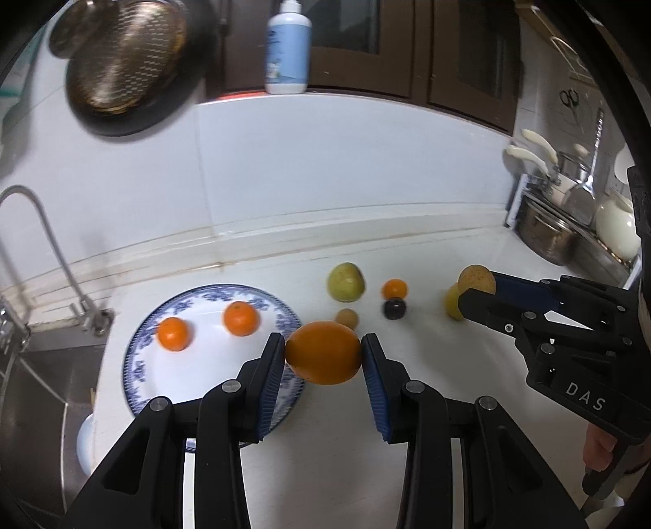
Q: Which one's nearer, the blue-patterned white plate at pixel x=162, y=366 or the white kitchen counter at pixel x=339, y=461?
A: The white kitchen counter
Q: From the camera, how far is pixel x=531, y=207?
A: 44.7 cm
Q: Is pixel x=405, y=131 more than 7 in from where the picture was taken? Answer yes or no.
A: Yes
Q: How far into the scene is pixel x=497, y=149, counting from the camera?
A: 41.6 cm
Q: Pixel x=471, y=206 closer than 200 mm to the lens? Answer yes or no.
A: No
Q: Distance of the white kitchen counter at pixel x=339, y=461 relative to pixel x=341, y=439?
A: 2.2 cm
